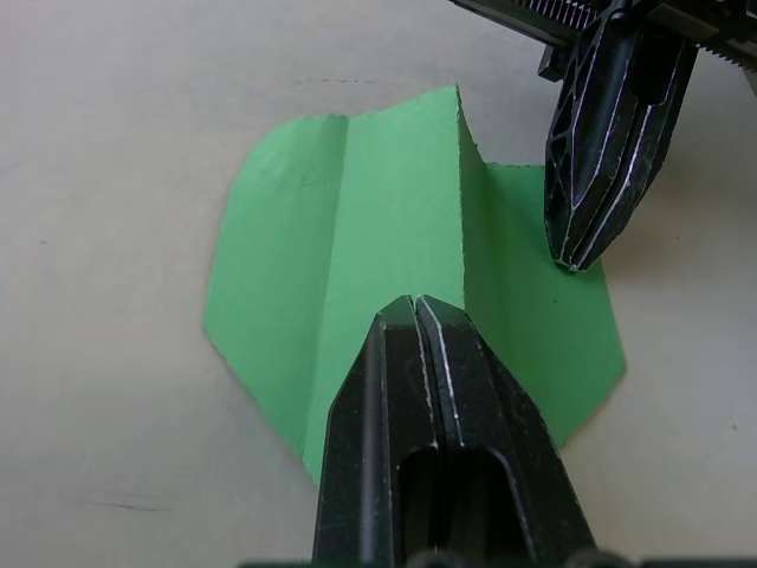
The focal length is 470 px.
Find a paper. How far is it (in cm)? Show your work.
Position in the image: (367, 210)
Endpoints: (206, 328), (548, 256)
Span in the image = √((548 - 206)² + (328 - 256)²) = 349 px
True span ≈ 10.1 cm
Distance from the camera = focal length · true span / span in the image = 470 · 10.1 / 349 = 13.6 cm
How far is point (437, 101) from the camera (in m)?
0.140
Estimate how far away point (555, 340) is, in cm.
12.7
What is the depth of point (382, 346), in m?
0.070
